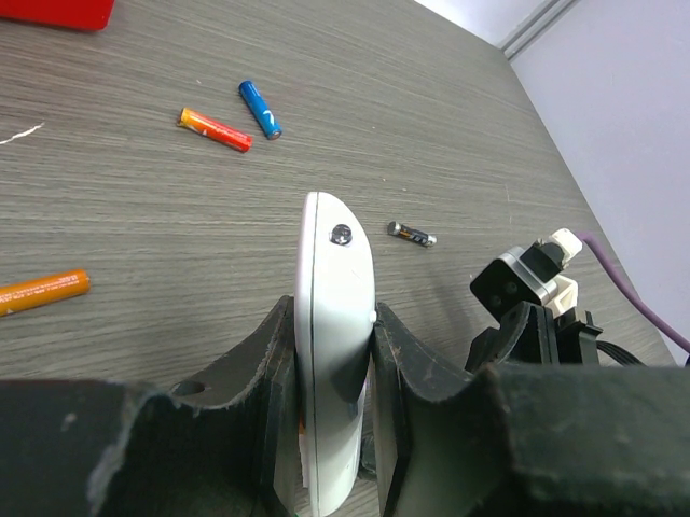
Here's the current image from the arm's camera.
**If you measured from the camera, how much farther would the point at 181,195 be than the point at 87,287? Use a full sentence.**
The point at 181,195 is farther from the camera than the point at 87,287 by 53 mm.

**Depth-wise, which is further back, the point at 236,307 or the point at 323,137? Use a full sentence.**
Between the point at 236,307 and the point at 323,137, the greater distance from the camera belongs to the point at 323,137.

**how far away is the point at 461,335 from the camera in this shot
Use a full sentence.**
Looking through the camera, the point at 461,335 is about 310 mm away.

**Is the point at 497,345 at a shallower depth than the point at 266,388? Answer yes or no.**
No.

**What's the straight distance from the point at 181,195 over to the point at 461,335? Use a full sentence.**
The point at 181,195 and the point at 461,335 sit about 212 mm from each other.

